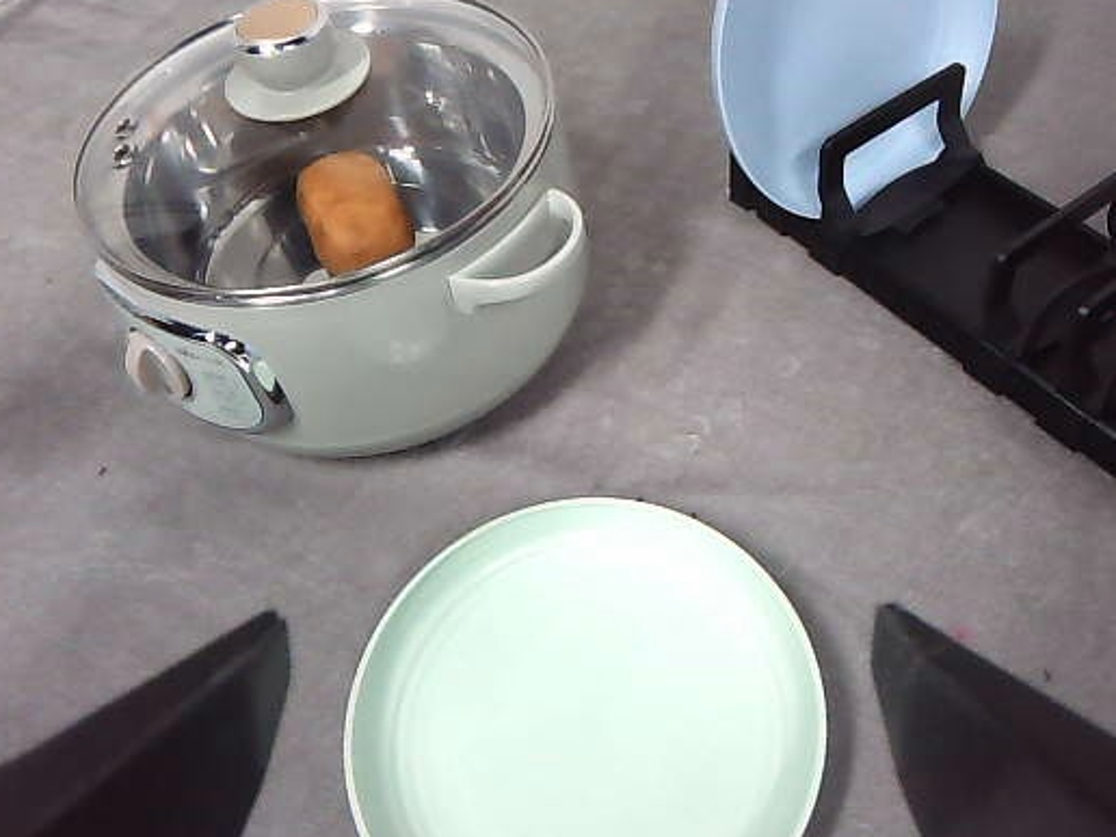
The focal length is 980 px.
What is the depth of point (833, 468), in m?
0.496
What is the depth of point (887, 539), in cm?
46.9
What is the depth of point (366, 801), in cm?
40.1
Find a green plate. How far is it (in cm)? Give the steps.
Position in the image: (589, 710)
Endpoints: (349, 713), (825, 713)
Span in pixels = 825 - 349 = 476 px
Physical span: about 20.0 cm
Depth = focal length * physical span / span in pixels = 980 * 20.0 / 476 = 41.2 cm
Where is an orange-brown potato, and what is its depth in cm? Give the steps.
Position in the image: (357, 223)
Endpoints: (306, 226), (397, 190)
Span in pixels = sqrt((397 - 306)^2 + (226 - 190)^2) = 98 px
Physical span: about 5.1 cm
Depth = focal length * physical span / span in pixels = 980 * 5.1 / 98 = 51.0 cm
